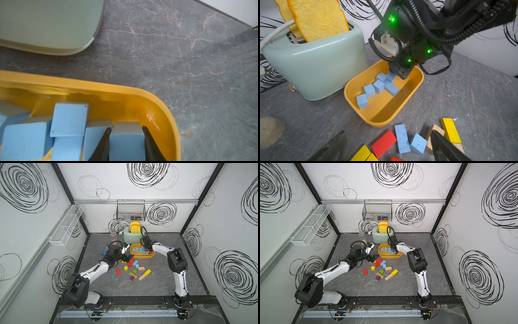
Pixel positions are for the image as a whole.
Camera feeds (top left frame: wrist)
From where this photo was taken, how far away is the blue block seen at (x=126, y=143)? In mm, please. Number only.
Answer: 74
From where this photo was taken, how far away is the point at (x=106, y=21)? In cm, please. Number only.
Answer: 14.6
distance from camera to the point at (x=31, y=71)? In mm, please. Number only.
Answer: 109
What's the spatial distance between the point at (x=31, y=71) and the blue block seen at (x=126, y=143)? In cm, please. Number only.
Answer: 13.4
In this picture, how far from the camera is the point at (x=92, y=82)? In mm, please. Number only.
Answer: 67
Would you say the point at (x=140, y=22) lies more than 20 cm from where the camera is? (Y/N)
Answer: N.
